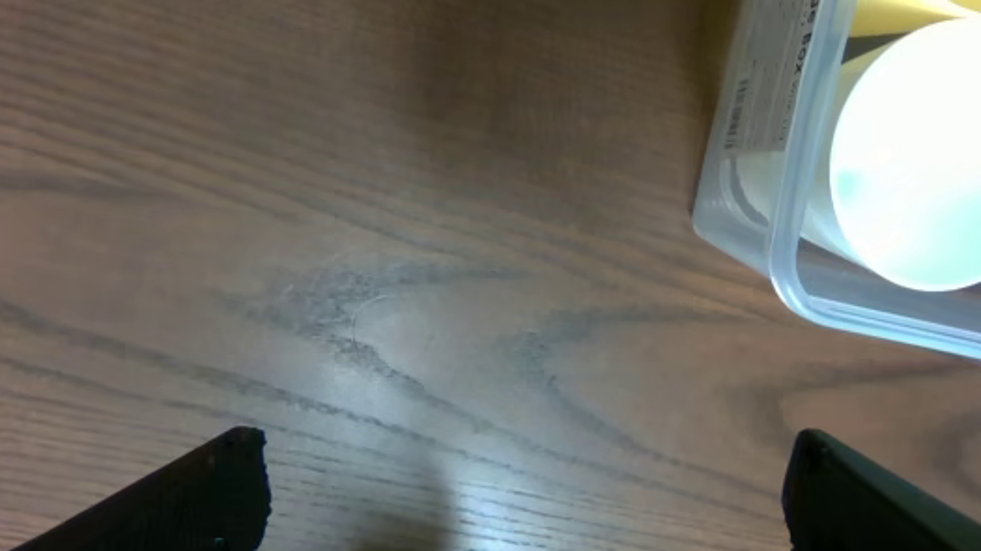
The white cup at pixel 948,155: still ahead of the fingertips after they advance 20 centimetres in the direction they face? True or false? False
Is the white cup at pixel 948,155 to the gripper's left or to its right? Right
